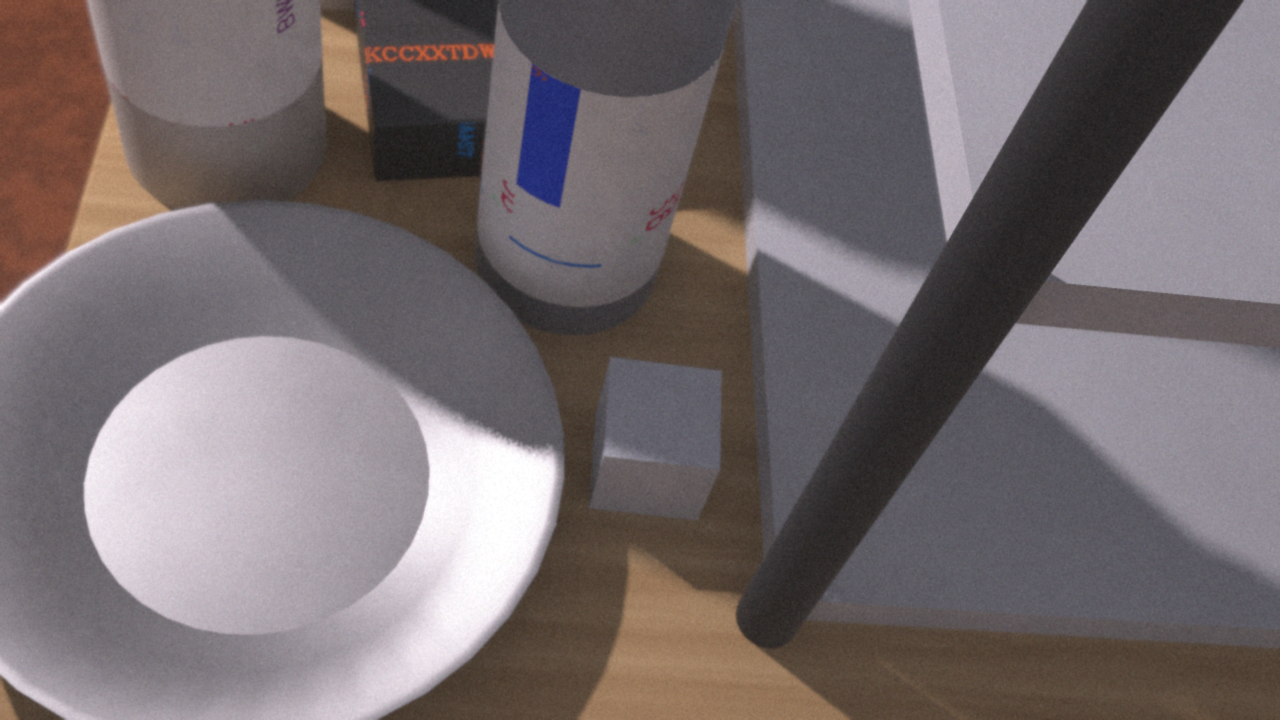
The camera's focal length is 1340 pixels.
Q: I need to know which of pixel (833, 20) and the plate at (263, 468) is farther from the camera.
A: Pixel (833, 20)
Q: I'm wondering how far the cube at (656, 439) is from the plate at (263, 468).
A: 10.4 cm
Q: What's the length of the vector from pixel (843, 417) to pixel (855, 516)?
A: 9.5 cm
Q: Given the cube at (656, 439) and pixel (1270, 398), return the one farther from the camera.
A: Pixel (1270, 398)
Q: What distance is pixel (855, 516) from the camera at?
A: 28.7 cm
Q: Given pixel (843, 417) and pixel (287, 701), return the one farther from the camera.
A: Pixel (843, 417)
